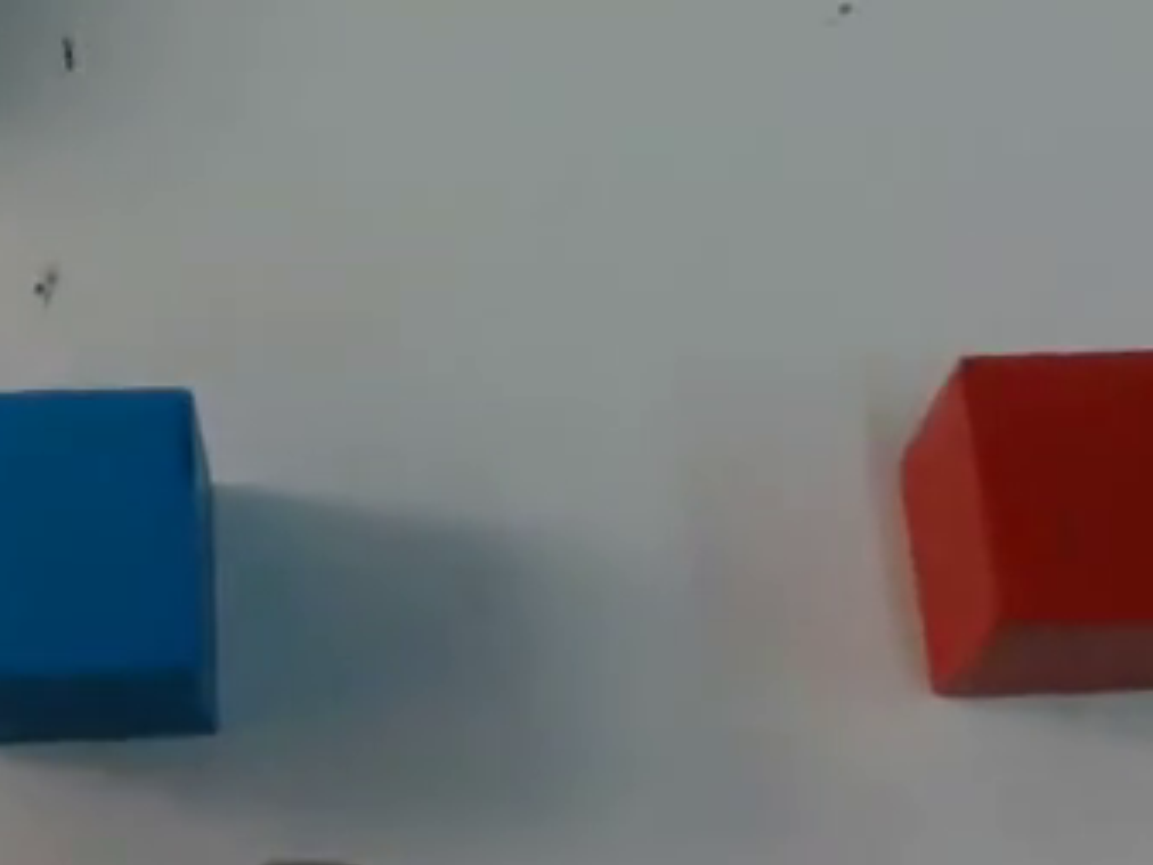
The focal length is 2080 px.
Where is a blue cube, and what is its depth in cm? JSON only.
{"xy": [56, 559], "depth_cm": 34.5}
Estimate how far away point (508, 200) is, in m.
0.428
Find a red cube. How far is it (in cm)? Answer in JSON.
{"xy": [1089, 517], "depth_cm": 34.8}
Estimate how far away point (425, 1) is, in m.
0.447
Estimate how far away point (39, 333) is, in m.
0.414
